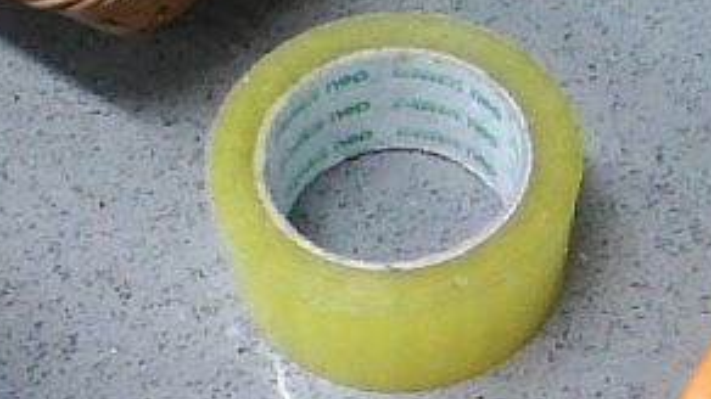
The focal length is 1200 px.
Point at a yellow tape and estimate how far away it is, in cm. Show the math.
Location: (356, 86)
Edge pixels: (396, 15), (396, 388)
Size in pixels = 388 - 15 = 373 px
Actual size ≈ 11.8 cm
Depth = focal length * actual size / size in pixels = 1200 * 11.8 / 373 = 38.0 cm
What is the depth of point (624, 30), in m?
0.430
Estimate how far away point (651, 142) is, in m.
0.404
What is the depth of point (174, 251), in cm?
39.9
